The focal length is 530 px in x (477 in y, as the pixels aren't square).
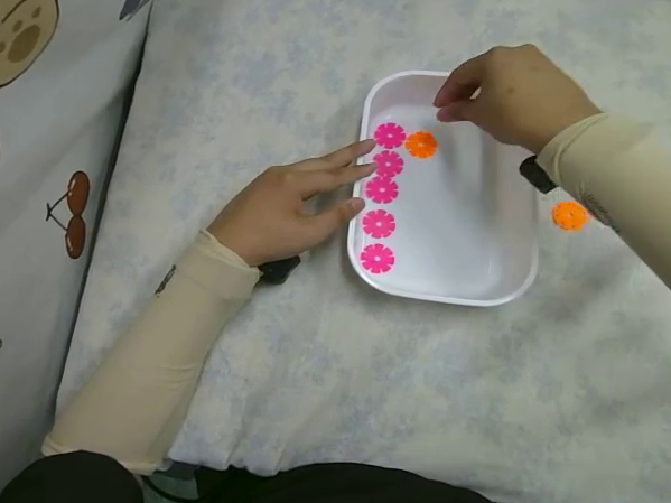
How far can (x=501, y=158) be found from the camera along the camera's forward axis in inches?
22.04

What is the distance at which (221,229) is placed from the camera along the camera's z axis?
0.440 metres

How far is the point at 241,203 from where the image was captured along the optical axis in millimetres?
442

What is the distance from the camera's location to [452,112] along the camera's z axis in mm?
486

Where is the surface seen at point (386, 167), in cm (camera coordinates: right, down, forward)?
(5.3, -9.8, 55.1)

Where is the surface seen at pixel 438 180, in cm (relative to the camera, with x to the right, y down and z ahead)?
(10.5, -8.2, 54.9)

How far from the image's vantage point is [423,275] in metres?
0.518

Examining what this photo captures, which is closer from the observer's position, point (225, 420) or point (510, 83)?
point (510, 83)

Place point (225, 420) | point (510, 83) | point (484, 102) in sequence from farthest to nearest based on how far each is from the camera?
point (225, 420)
point (484, 102)
point (510, 83)

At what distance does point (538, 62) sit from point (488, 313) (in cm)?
25.2

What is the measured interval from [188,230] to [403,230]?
21.8 cm

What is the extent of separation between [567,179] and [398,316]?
0.216 meters

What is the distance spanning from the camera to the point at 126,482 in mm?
417

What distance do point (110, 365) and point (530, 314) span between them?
1.255ft

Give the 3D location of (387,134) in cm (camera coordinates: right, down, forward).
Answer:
(5.5, -13.9, 56.1)

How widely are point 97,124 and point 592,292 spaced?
53.2 centimetres

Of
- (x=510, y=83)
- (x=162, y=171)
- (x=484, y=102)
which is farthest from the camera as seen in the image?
(x=162, y=171)

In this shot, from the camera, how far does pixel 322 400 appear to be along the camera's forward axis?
1.623ft

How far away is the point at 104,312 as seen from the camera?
51.2cm

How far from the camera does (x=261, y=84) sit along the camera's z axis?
22.39 inches

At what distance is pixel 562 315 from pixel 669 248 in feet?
0.607

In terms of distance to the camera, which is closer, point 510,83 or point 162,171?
point 510,83

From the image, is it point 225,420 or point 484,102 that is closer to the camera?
point 484,102
